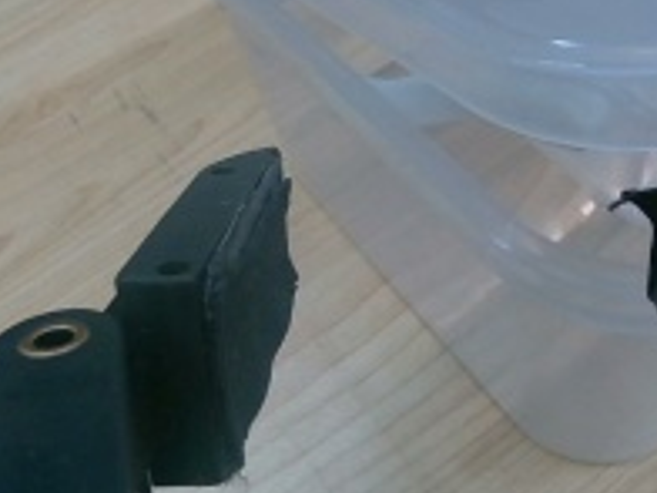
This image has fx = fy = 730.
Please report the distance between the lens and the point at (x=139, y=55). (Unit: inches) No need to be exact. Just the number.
13
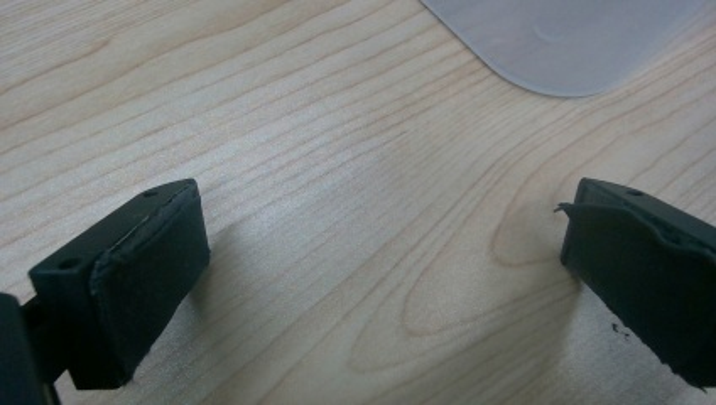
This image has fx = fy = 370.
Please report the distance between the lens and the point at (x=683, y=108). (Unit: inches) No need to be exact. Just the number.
5
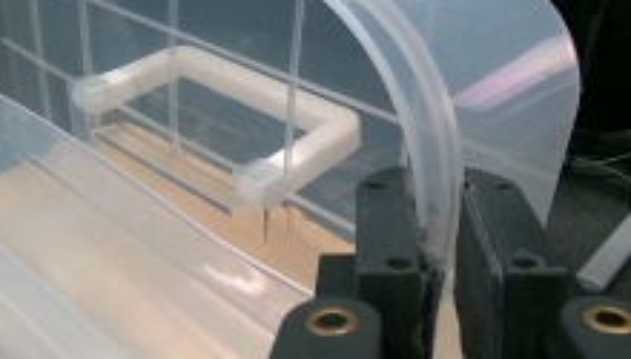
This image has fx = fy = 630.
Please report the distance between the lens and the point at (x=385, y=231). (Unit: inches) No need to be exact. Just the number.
3
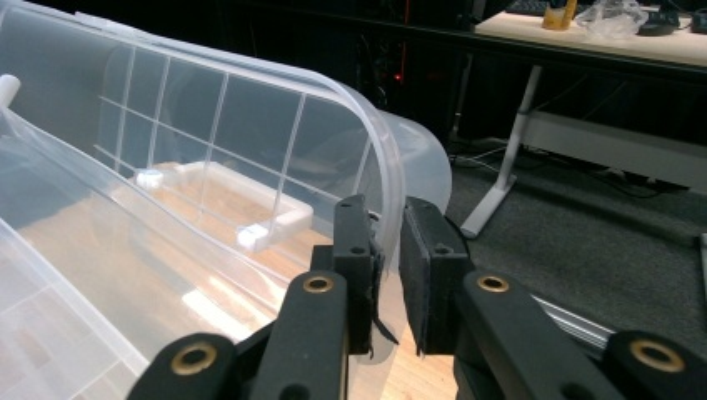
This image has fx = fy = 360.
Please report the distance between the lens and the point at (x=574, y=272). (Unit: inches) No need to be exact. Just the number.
49
